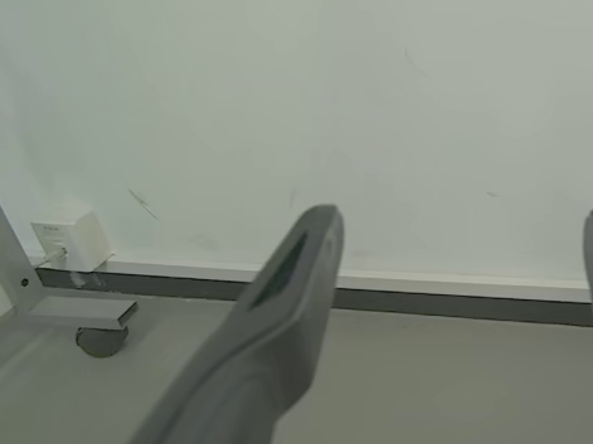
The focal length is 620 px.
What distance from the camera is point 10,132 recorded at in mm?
1066

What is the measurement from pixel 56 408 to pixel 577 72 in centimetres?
79.9

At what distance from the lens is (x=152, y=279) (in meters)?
1.073

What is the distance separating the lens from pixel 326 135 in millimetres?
786

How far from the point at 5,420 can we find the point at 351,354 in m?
0.466

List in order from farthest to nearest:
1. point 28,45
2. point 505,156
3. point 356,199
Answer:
point 28,45, point 356,199, point 505,156

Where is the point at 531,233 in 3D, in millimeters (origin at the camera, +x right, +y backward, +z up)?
(282, -714, -16)

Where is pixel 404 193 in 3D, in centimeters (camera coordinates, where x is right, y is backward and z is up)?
(13.4, -77.5, 3.6)

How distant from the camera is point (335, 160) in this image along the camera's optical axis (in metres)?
0.798

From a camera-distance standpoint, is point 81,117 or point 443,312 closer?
point 443,312

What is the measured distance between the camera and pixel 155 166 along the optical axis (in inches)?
37.75

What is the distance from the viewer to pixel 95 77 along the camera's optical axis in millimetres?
920

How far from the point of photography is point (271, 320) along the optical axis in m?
0.088

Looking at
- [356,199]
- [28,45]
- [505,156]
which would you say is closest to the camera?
[505,156]

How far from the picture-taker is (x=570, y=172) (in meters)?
0.647

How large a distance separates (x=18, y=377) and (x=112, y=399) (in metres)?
0.188

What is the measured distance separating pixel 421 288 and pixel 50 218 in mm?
590

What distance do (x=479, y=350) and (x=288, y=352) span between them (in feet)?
2.432

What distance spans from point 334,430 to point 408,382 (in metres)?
0.104

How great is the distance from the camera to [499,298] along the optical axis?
2.558 ft

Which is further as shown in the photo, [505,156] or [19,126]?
[19,126]

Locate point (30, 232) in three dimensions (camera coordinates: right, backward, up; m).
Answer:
(-0.407, -1.116, -0.013)

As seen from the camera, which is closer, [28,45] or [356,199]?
[356,199]
